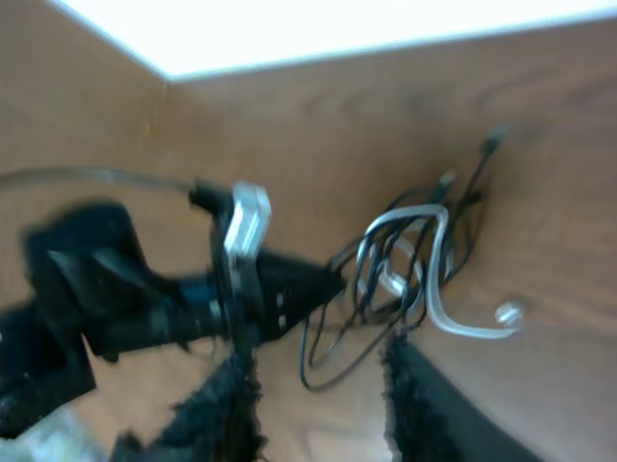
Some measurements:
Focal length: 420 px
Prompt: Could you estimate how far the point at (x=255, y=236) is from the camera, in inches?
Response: 11.6 in

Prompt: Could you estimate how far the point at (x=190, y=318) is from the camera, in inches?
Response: 12.4 in

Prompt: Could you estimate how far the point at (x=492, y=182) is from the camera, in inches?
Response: 19.0 in

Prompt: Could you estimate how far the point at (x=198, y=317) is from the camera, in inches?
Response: 12.4 in

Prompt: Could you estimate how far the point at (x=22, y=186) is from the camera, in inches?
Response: 34.0 in

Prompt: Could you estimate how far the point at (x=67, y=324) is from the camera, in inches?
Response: 11.0 in

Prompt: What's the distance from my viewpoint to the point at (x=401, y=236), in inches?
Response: 20.9 in

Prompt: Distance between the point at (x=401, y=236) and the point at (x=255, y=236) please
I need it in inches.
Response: 11.2 in

